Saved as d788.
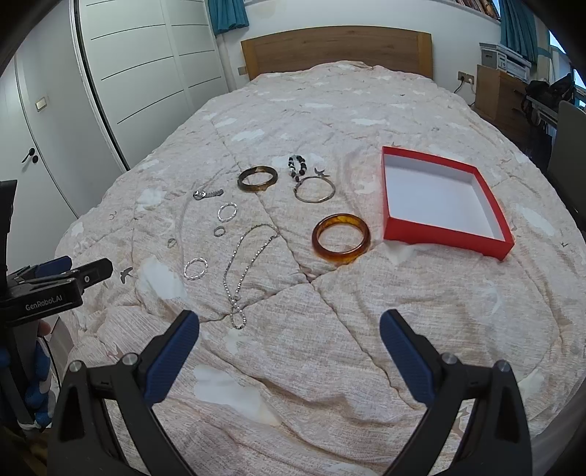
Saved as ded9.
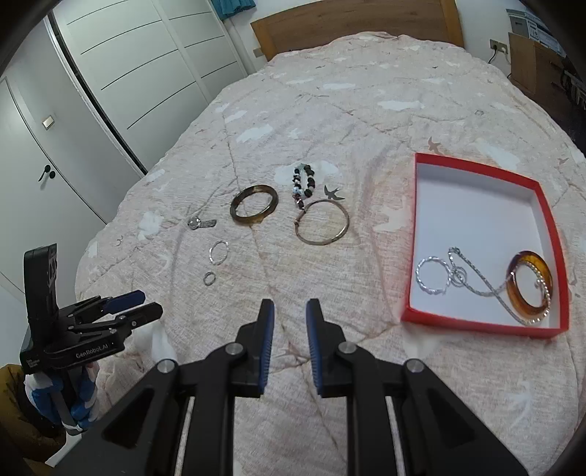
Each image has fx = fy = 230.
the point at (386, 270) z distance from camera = 21.2 cm.
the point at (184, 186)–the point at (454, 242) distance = 50.6 cm.
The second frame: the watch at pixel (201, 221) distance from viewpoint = 36.9 cm.
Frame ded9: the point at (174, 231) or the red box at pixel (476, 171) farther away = The point at (174, 231).
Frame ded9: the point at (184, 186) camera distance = 45.3 cm.
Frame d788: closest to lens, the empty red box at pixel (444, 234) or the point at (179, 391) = The point at (179, 391).
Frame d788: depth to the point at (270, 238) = 32.0 cm.
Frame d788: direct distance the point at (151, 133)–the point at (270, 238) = 128.0 cm.
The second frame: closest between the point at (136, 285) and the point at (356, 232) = The point at (356, 232).
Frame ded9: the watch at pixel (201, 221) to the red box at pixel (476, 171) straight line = 43.3 cm.
